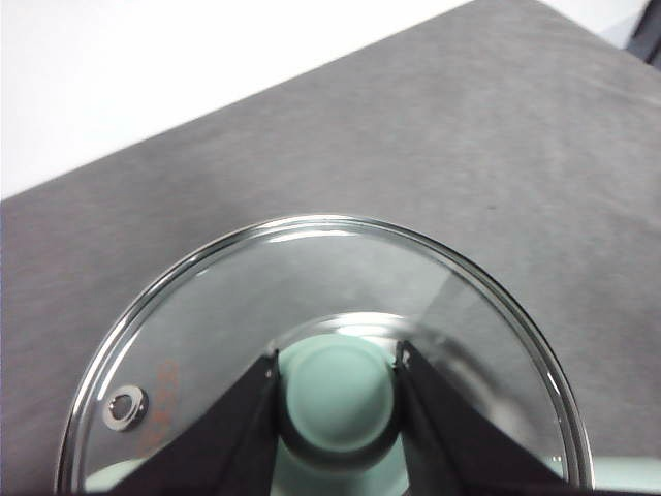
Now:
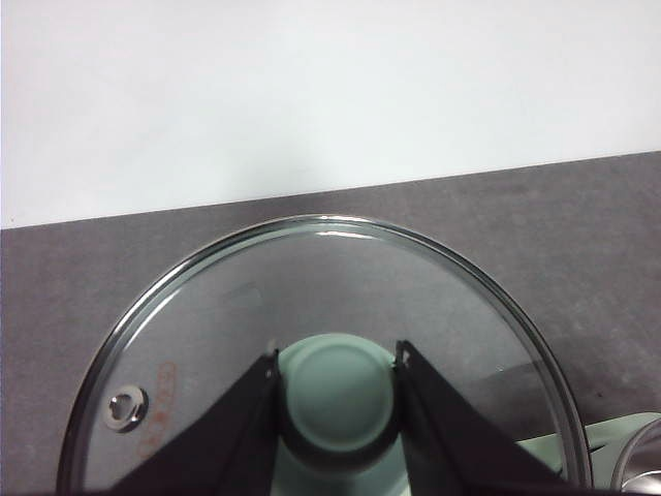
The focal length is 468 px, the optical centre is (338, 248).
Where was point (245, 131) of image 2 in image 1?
out of view
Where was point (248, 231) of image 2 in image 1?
moved
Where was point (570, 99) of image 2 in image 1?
[216, 22]
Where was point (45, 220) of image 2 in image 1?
out of view
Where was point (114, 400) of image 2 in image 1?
moved
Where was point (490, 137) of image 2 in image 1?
[152, 88]
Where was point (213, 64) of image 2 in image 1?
out of view
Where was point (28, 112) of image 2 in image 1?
out of view
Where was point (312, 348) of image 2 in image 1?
moved
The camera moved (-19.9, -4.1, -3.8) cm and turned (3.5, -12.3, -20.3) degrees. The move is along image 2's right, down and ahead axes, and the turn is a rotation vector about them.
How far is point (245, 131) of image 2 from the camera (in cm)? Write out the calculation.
Match in image 1: out of view, so can't triangulate
Depth ~ 46.1 cm
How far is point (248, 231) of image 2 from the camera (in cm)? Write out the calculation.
Match in image 1: it moved, so can't triangulate
Depth ~ 17.0 cm
